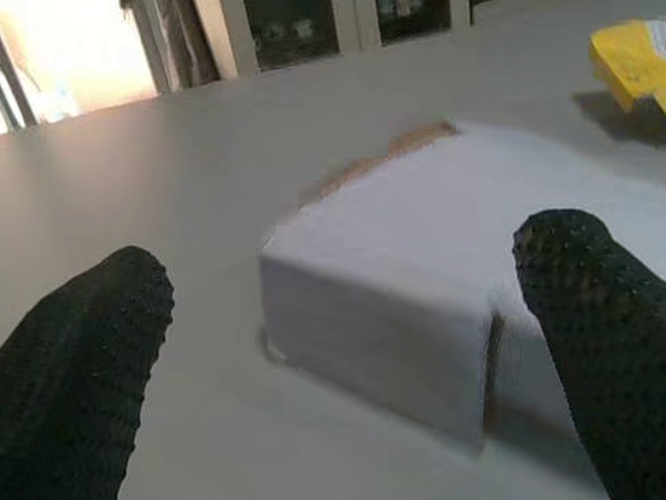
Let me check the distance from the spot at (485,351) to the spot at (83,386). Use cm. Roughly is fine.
Just about 12 cm.

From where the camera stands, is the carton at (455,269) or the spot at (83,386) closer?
The spot at (83,386), I think.

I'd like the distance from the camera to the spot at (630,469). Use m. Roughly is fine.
It's 0.07 m away.

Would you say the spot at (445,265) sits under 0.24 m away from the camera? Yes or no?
Yes.

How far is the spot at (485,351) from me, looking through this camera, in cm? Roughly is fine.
It's roughly 17 cm from the lens.

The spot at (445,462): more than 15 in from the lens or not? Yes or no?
No.

